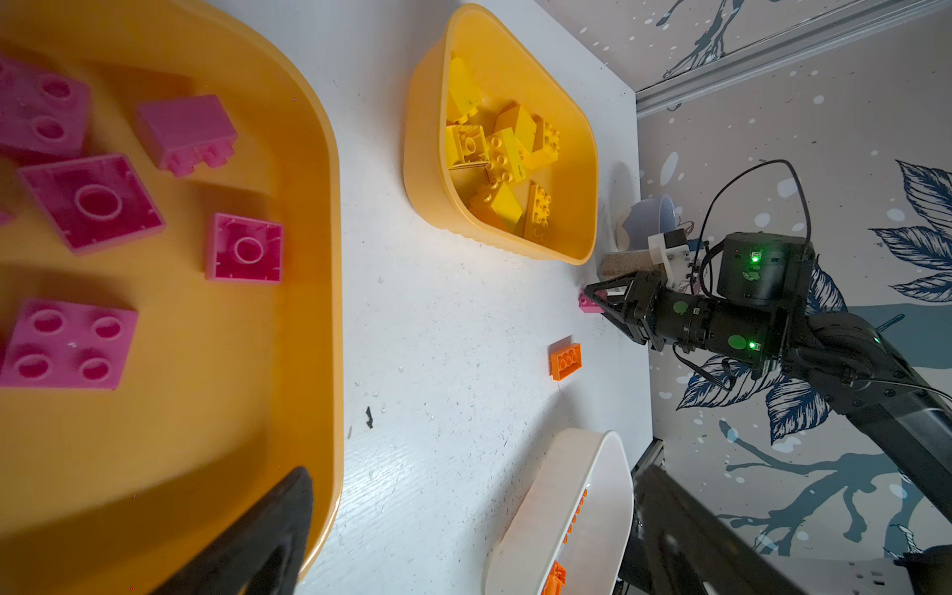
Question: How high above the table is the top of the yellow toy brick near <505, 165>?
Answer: 0.038 m

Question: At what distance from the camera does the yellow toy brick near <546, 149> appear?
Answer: 0.366 m

